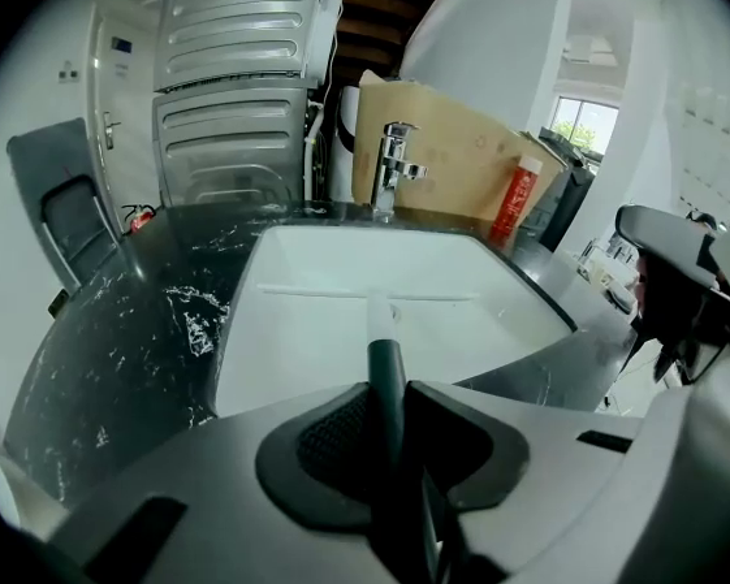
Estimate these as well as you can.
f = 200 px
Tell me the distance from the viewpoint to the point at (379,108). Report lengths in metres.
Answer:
approximately 0.374 m
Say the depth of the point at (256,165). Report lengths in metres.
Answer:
approximately 0.510 m
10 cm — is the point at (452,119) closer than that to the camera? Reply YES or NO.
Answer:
NO
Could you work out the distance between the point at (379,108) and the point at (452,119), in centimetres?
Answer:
approximately 18.6 cm
